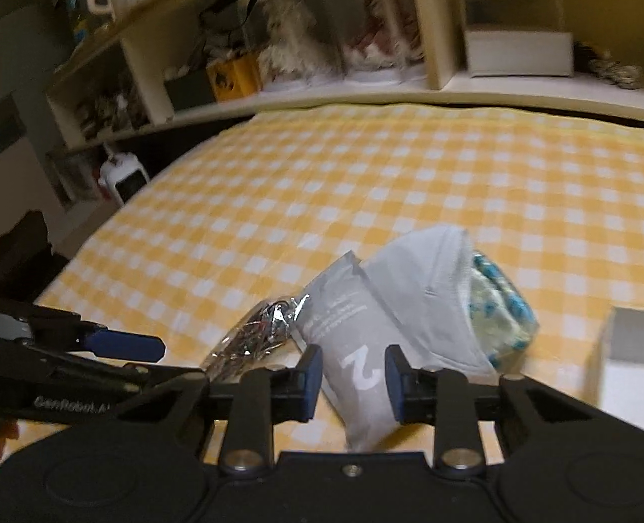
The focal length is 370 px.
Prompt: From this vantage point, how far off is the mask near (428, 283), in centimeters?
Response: 21.8 cm

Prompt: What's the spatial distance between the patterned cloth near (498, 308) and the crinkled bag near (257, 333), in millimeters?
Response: 166 mm

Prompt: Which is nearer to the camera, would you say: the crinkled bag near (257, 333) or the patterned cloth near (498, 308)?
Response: the patterned cloth

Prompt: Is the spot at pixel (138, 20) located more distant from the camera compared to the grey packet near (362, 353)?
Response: yes

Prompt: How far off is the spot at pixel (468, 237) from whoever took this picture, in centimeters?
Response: 20.9 cm

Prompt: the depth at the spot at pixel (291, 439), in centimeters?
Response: 22.3 cm

